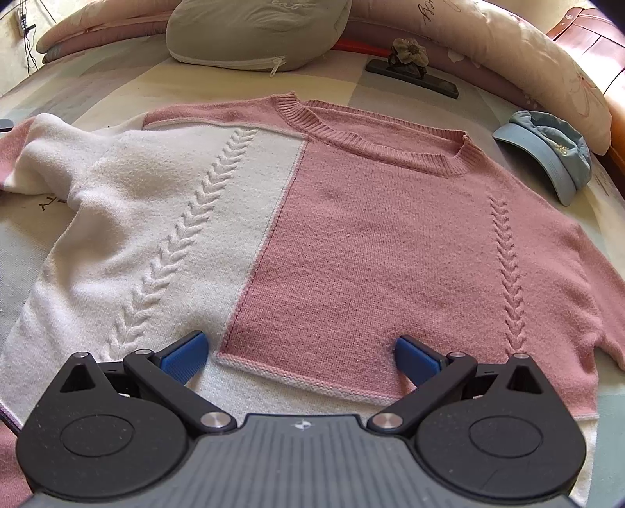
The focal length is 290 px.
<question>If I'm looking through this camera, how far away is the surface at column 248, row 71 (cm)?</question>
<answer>around 34.1 centimeters</answer>
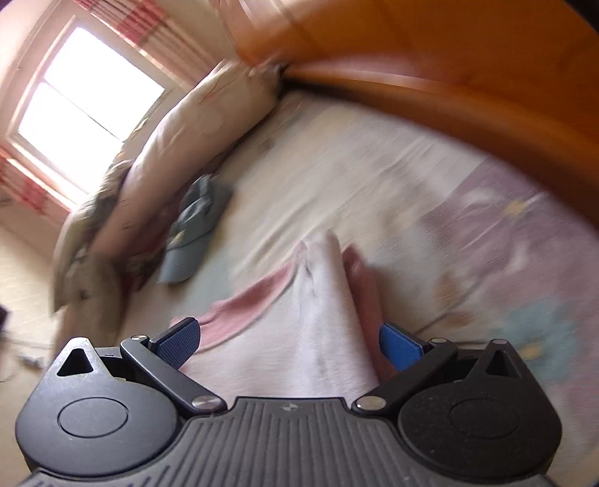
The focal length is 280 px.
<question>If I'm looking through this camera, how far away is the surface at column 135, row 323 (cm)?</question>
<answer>around 67.3 centimeters</answer>
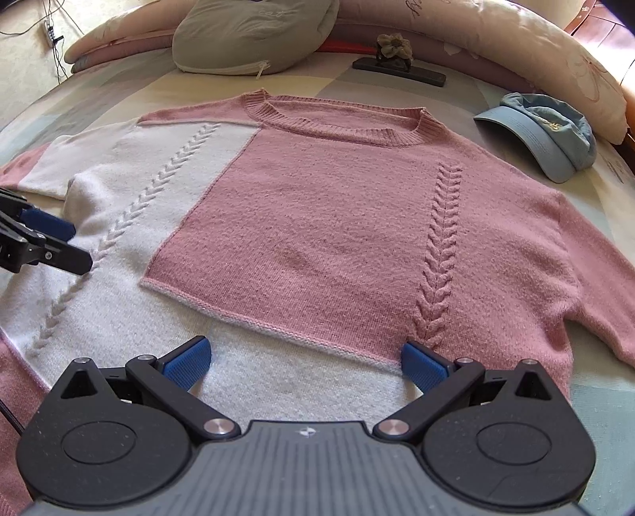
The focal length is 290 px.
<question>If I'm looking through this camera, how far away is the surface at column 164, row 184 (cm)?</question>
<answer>around 22.5 centimeters</answer>
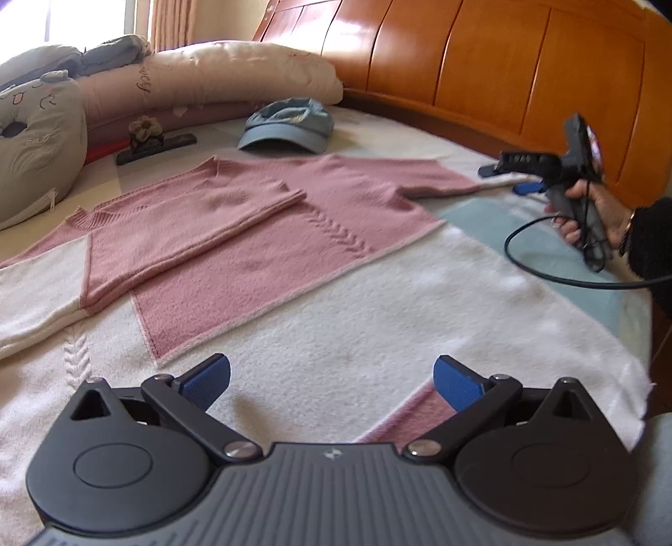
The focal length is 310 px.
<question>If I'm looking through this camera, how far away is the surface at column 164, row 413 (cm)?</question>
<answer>around 7.1 centimeters</answer>
